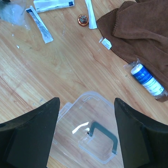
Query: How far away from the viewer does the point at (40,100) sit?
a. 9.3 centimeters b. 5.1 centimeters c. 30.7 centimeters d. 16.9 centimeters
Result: c. 30.7 centimeters
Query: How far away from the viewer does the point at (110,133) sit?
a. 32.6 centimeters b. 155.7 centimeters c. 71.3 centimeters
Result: a. 32.6 centimeters
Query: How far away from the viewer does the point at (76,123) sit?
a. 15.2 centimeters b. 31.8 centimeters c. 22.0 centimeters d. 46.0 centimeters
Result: b. 31.8 centimeters
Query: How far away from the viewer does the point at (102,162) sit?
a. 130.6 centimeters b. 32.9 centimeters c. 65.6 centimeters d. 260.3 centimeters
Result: b. 32.9 centimeters
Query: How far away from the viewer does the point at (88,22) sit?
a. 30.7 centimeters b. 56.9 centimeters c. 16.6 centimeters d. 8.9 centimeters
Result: a. 30.7 centimeters
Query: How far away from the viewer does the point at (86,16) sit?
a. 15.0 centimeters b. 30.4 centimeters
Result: b. 30.4 centimeters
